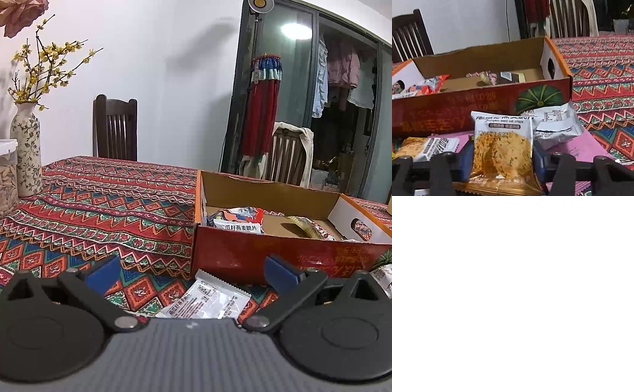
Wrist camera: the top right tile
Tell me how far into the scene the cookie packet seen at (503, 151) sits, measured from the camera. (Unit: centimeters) 12.9 centimeters
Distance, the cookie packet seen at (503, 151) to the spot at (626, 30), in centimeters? 390.1 centimeters
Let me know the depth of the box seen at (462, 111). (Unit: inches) 9.2 inches
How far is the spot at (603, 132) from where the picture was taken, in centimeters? 22.4 centimeters
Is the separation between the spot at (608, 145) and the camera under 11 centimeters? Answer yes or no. no
